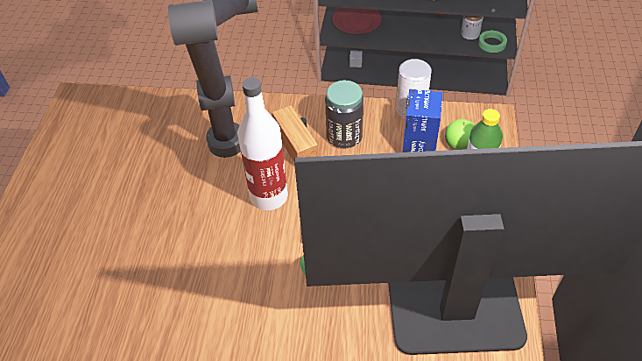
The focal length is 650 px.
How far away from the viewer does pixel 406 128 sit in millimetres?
1264

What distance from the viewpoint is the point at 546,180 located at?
0.854 m

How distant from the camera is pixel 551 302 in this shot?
2.071 m

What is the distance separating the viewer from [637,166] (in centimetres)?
83.7

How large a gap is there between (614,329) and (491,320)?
0.598 meters

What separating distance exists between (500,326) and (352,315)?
0.816 feet

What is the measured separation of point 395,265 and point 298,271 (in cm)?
23.9

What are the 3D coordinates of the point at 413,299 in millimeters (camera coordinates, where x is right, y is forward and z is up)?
(161, 1129, -206)

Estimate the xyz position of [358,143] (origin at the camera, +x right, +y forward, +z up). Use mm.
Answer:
(79, 1365, 78)

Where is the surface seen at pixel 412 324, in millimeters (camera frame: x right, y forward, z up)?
(155, 1099, -243)

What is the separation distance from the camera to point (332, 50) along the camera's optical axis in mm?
2855

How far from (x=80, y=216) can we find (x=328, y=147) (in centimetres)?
51.9

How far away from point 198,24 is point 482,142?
563mm

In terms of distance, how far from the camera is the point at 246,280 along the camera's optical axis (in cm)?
117.4

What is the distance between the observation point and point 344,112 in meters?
1.276

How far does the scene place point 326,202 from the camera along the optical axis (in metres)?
0.875

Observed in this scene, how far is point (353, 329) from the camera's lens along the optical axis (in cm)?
110.8

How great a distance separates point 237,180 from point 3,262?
467 millimetres
